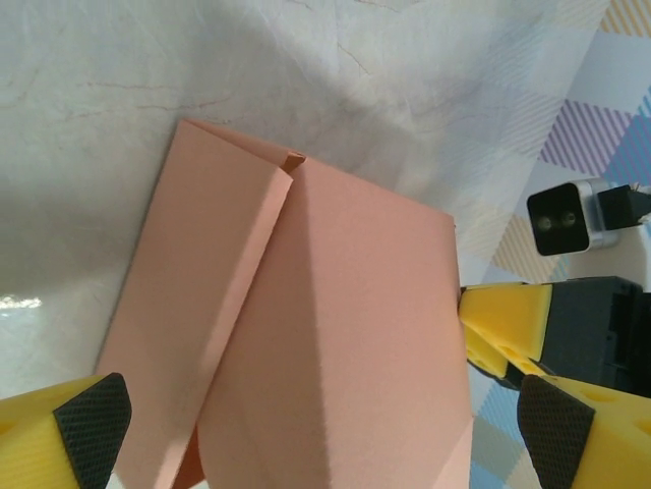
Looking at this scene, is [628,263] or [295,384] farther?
[628,263]

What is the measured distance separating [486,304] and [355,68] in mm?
121

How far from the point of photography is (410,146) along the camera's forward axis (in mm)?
225

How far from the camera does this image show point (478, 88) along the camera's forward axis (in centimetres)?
26.6

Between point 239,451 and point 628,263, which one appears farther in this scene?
point 628,263

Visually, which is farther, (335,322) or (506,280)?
(506,280)

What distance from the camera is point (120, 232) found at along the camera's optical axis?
11.2cm

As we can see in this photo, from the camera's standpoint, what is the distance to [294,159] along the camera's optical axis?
0.097m

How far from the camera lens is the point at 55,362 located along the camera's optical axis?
113 mm

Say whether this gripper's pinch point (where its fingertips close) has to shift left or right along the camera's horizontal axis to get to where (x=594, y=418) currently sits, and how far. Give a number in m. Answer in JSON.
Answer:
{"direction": "right", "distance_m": 0.047}

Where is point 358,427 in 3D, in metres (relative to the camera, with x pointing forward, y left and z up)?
(0.113, -0.011, -0.052)

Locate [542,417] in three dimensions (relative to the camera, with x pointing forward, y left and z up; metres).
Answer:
(0.084, -0.047, -0.036)

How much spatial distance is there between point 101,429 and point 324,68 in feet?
0.428

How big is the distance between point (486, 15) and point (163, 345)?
245mm

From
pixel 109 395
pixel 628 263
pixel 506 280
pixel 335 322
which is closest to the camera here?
pixel 109 395

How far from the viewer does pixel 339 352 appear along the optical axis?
108mm

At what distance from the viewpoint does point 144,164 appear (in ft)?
0.357

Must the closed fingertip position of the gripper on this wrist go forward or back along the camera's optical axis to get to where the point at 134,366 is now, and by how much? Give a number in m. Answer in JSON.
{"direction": "forward", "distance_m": 0.022}

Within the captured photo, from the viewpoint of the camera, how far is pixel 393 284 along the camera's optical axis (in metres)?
0.138

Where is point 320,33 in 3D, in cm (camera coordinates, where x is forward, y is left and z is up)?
(13.7, 0.0, 7.3)

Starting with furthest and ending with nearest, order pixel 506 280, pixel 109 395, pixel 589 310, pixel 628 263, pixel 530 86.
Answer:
pixel 506 280 → pixel 530 86 → pixel 628 263 → pixel 589 310 → pixel 109 395

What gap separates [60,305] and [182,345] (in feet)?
0.117

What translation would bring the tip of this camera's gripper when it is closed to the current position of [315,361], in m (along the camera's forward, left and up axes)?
(0.007, 0.002, 0.007)

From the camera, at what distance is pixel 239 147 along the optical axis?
97mm

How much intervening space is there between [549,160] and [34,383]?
65.3 centimetres

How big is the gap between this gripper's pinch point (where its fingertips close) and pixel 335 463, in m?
0.023

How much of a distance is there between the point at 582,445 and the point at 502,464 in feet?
2.485
